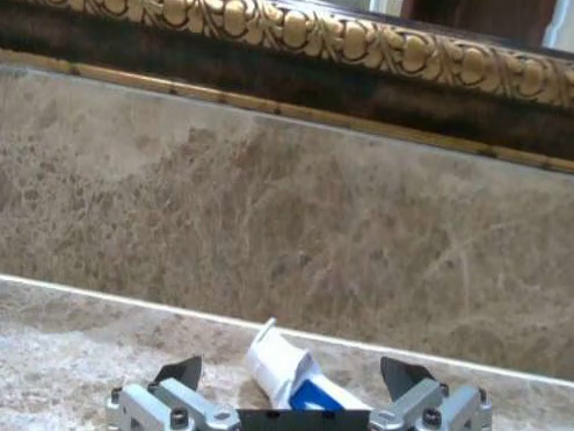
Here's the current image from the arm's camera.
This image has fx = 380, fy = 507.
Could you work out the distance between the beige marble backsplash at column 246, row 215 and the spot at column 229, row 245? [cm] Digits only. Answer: 2.2
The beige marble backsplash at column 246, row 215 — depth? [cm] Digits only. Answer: 28.1
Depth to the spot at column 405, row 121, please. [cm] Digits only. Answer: 27.4
